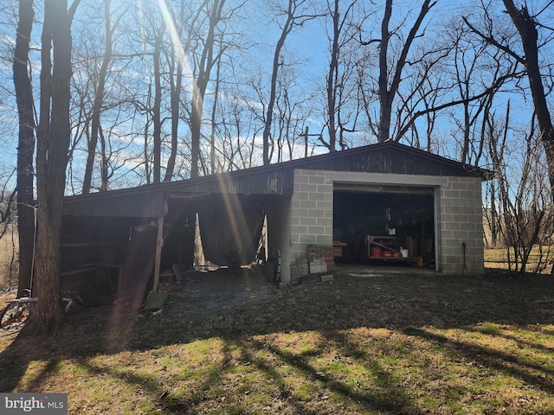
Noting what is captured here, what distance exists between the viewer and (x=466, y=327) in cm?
573

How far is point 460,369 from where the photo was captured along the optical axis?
160 inches

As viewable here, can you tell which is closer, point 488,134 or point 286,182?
point 286,182

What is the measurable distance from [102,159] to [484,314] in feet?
71.7

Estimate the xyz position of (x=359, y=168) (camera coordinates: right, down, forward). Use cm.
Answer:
(236, -112, 983)

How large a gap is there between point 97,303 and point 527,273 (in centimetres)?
1229

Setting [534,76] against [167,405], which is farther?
[534,76]

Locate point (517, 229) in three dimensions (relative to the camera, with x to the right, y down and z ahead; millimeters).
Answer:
(6598, 606, 9477)

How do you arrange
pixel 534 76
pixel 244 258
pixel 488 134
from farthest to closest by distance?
pixel 488 134 > pixel 244 258 > pixel 534 76

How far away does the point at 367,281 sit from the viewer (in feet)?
29.9

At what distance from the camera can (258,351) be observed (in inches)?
202

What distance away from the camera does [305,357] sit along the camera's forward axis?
4742 millimetres

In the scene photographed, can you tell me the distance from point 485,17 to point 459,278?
1348 centimetres

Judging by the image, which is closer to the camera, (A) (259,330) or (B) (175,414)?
(B) (175,414)

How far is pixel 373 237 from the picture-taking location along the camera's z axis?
1231cm

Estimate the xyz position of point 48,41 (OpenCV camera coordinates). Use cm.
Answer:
(-500, -365, 756)

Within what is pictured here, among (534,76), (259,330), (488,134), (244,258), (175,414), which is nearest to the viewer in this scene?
(175,414)

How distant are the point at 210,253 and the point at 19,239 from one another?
273 inches

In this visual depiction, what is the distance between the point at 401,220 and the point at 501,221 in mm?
3564

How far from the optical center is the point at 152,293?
904 centimetres

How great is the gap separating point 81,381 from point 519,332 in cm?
644

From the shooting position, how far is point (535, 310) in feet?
21.6

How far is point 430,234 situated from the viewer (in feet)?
38.9
